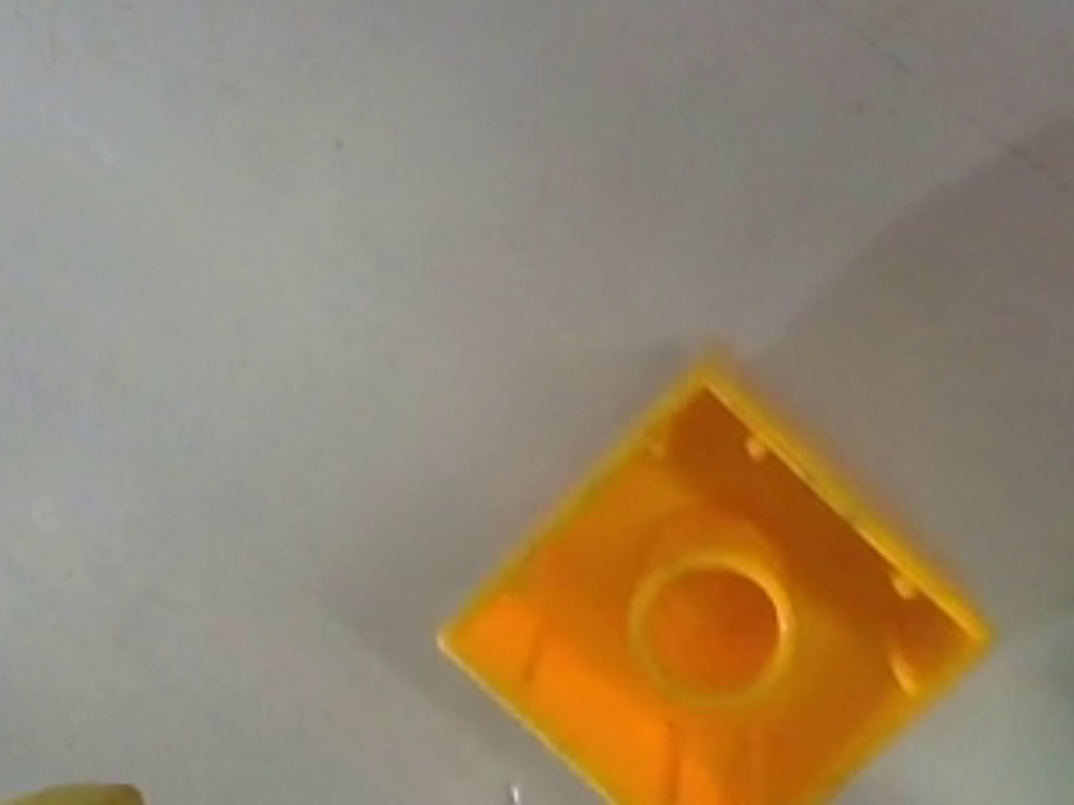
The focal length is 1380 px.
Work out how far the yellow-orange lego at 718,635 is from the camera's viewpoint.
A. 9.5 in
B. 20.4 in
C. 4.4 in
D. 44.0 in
C
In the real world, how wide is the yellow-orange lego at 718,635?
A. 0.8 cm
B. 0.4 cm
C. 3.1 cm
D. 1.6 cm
C
